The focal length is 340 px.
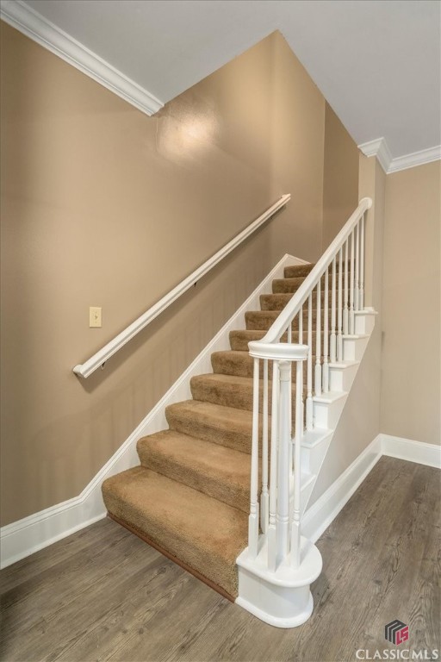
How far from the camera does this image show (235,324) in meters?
3.01

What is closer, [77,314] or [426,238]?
[77,314]

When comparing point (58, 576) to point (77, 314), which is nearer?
point (58, 576)

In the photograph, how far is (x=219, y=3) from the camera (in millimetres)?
1363

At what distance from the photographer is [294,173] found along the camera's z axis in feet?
12.7

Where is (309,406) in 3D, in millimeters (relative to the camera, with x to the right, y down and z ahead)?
(476, 402, 1791)

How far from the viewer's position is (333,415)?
1.89 metres

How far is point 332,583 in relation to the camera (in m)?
1.42

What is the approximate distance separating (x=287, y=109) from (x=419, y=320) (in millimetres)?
2785

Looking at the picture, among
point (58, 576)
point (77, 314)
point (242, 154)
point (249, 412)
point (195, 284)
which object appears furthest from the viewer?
point (242, 154)

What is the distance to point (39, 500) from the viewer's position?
1.66 m

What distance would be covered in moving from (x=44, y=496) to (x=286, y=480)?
1231 millimetres

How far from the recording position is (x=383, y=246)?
2.78m

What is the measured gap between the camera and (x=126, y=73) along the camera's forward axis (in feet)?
5.99

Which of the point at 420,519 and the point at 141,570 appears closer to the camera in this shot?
the point at 141,570

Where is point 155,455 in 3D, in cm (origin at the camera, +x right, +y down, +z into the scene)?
(-39, 74, 200)

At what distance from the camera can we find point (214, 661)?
1097 mm

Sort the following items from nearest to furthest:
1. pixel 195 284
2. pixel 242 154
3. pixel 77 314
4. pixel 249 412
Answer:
pixel 77 314, pixel 249 412, pixel 195 284, pixel 242 154

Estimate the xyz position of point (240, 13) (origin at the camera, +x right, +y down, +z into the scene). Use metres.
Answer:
(0.08, -1.33, 1.40)

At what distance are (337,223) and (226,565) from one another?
12.8 ft

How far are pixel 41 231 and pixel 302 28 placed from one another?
1.51m

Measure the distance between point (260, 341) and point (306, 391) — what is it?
0.87 m

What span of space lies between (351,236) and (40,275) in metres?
1.96
